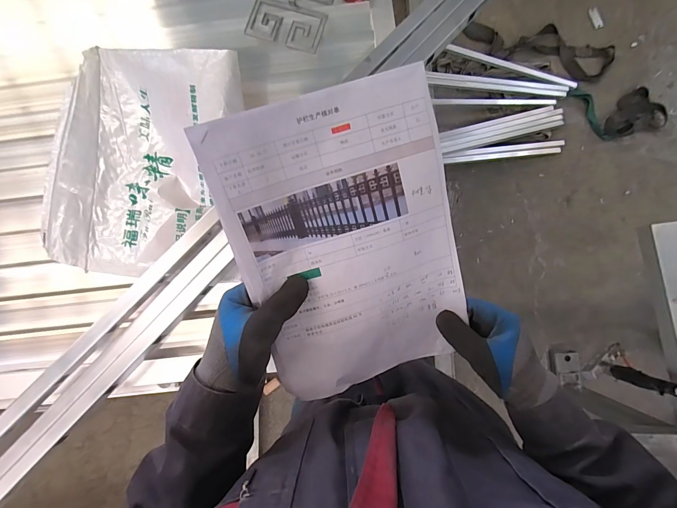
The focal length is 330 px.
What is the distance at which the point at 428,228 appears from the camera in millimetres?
324

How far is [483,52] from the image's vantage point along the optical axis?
150.4cm

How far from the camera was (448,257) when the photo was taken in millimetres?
340

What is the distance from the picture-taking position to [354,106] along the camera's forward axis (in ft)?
0.94

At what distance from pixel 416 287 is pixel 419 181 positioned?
10.9 cm

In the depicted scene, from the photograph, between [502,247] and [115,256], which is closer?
[115,256]

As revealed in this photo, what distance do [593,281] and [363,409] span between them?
1458mm

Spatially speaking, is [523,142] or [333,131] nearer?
[333,131]

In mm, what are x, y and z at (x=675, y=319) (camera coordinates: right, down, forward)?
(855, 166, 831)

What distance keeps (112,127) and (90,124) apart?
38mm

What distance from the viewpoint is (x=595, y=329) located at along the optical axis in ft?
4.26

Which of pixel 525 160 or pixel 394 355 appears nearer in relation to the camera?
pixel 394 355

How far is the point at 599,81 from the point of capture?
4.874ft

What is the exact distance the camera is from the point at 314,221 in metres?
0.31

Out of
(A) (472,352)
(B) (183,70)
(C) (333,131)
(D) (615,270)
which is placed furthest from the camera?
(D) (615,270)

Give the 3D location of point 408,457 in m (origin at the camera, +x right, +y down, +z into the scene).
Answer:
(0.052, 0.150, 0.242)

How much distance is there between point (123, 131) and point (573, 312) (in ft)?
5.28

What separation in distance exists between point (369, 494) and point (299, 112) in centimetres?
28.6

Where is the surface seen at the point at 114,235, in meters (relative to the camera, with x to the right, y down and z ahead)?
(-0.448, -0.038, 0.655)

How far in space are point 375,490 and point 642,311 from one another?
148.8 cm

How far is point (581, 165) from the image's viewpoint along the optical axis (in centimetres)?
143.6

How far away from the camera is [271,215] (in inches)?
11.73

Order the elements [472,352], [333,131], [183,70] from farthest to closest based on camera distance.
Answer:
1. [183,70]
2. [472,352]
3. [333,131]
